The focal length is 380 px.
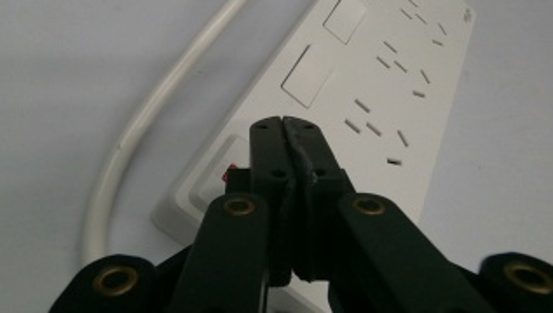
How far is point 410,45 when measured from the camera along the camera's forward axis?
0.193 m

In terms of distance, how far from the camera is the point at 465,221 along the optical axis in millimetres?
205

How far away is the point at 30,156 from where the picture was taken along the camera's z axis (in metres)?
0.119

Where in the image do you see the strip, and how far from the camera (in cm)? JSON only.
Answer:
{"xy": [408, 49], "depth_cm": 19.1}

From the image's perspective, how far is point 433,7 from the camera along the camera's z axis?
0.216 m

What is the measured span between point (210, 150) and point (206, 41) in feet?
0.160

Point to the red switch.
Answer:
(229, 176)

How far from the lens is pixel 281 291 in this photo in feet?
0.403

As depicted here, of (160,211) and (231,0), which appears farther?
(231,0)

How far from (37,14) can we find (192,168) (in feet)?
0.283

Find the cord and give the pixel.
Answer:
(164, 94)

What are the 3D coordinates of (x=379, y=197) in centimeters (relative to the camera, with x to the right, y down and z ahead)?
(2.1, 0.8, 7.9)

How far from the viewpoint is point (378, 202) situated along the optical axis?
7.7cm

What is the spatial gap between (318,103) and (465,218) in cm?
11.2

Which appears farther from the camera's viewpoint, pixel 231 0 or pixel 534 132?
pixel 534 132

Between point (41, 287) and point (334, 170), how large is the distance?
0.094 m

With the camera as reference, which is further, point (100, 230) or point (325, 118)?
point (325, 118)

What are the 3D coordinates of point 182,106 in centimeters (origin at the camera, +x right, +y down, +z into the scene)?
(-3.8, -2.0, 15.1)

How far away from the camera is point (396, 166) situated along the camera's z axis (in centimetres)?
16.1

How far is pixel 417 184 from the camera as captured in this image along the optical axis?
162 mm
